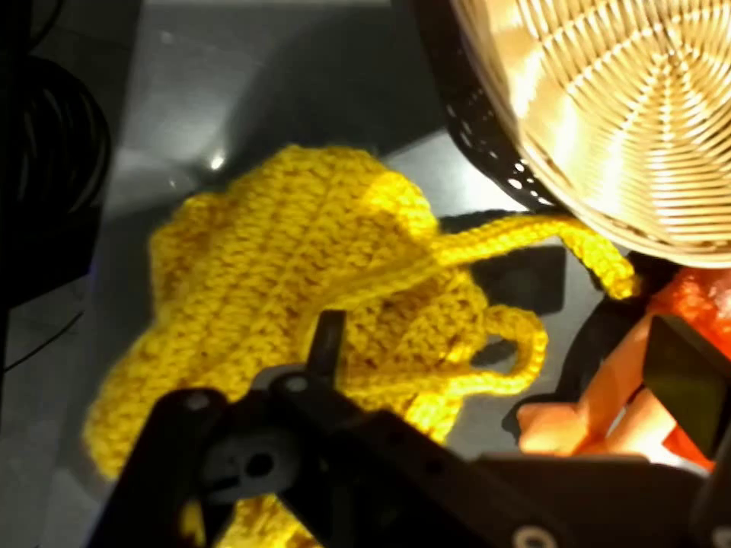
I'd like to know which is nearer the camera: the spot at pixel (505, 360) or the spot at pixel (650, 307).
the spot at pixel (650, 307)

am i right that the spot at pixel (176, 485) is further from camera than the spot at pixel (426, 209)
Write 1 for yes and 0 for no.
0

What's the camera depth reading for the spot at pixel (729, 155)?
about 20.8cm

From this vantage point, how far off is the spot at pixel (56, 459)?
about 27.4cm

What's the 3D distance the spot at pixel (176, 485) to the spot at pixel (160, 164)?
about 18.0cm

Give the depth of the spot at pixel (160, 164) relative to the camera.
about 23.9cm

